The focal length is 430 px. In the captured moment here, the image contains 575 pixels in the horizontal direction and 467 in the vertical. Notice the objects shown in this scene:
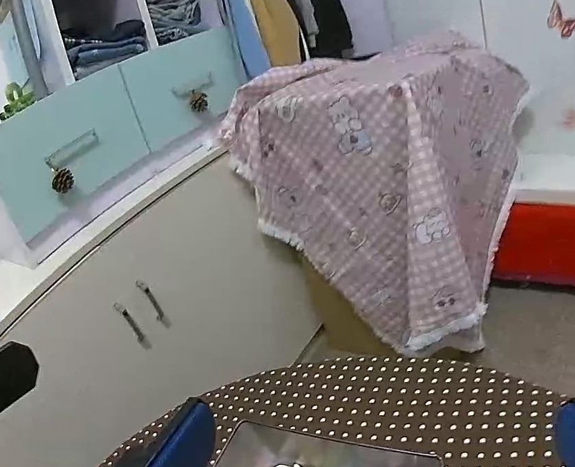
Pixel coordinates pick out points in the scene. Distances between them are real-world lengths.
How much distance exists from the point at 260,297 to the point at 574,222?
0.936 metres

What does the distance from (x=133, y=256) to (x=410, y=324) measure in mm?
624

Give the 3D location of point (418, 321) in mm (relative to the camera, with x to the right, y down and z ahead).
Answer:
(289, 195, 903)

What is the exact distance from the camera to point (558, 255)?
112.6cm

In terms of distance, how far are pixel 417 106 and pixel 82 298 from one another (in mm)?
747

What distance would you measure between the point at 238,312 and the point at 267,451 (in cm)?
82.1

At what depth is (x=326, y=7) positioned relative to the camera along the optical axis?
128.2cm

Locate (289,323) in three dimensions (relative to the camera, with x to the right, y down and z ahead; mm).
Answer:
(4, 269, 1266)

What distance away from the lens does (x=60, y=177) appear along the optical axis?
30.71 inches

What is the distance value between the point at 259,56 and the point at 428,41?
1.741 ft

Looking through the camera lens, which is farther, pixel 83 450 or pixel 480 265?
pixel 480 265

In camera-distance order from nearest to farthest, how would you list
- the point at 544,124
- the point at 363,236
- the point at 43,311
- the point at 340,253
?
the point at 43,311 < the point at 363,236 < the point at 340,253 < the point at 544,124

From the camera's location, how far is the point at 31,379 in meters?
0.128

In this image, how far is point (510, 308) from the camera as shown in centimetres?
124.1

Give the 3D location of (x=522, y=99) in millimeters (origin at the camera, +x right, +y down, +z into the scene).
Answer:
(703, -443, 1138)

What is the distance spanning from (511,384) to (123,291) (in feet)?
2.454

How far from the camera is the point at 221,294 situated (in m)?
1.044

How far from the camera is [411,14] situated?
1.329m

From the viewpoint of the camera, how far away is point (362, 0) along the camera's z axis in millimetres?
1328

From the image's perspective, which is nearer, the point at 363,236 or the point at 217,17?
the point at 363,236

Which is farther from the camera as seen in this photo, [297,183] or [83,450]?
[297,183]

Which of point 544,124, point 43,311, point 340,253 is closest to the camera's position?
point 43,311

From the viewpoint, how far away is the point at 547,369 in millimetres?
993
